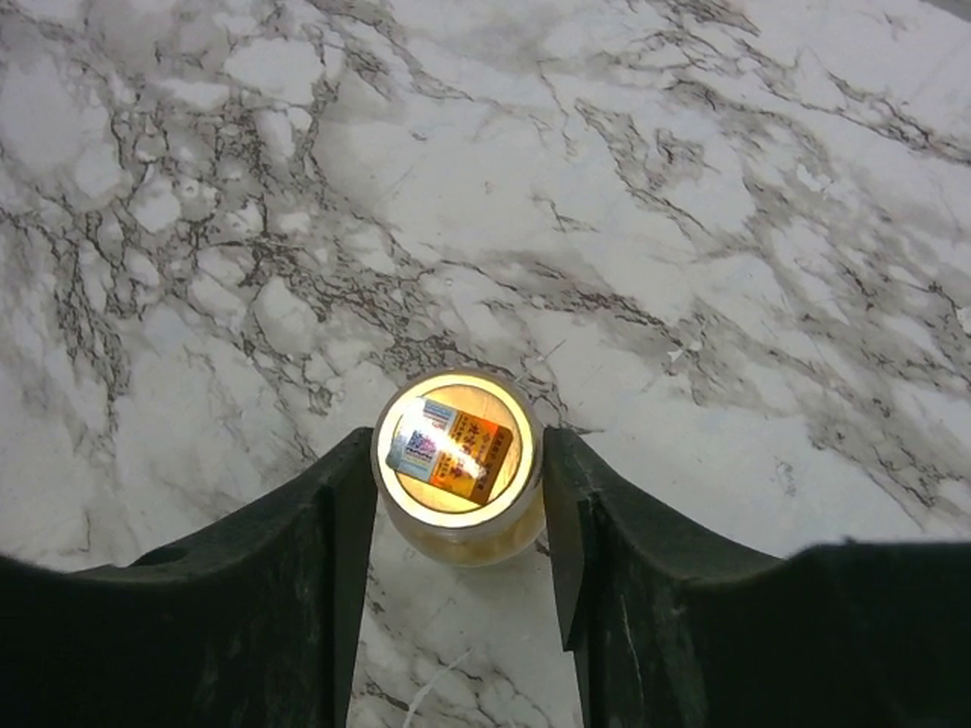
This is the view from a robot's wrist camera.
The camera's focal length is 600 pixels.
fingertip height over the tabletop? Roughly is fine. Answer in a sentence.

The tips are 82 millimetres up.

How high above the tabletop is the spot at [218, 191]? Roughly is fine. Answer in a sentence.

Its height is 0 millimetres.

